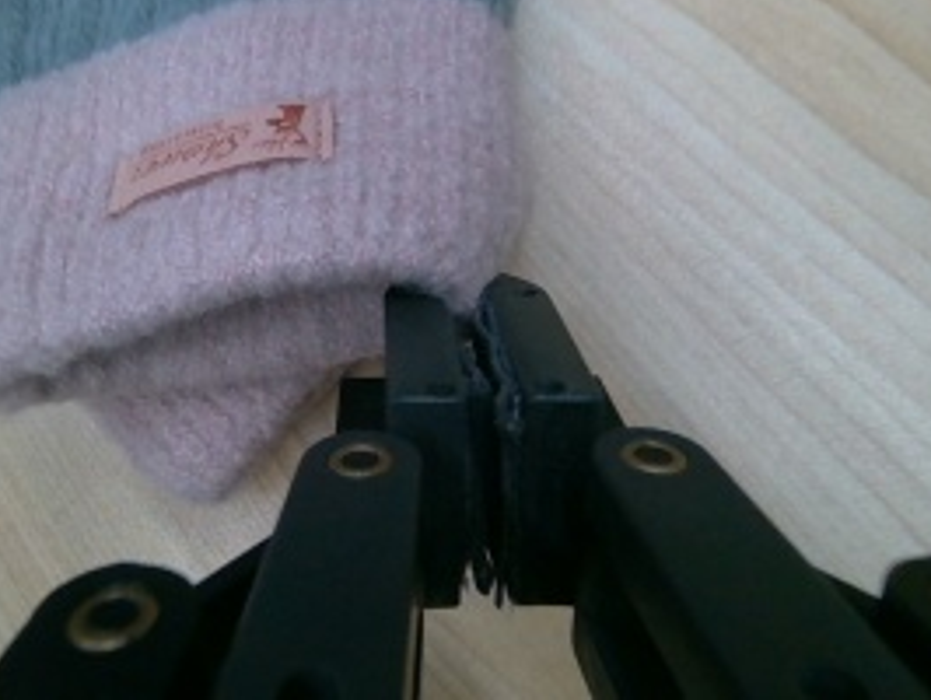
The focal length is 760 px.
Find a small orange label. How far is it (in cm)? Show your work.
Position in the image: (267, 131)
Edge pixels: (116, 179), (329, 122)
Span in pixels = √((329 − 116)² + (179 − 122)²) = 220 px
Real span ≈ 3.4 cm
Depth = focal length × real span ÷ span in pixels = 760 × 3.4 ÷ 220 = 11.7 cm
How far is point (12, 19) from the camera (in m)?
0.141
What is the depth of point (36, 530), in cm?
13.0
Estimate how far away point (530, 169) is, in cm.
13.9
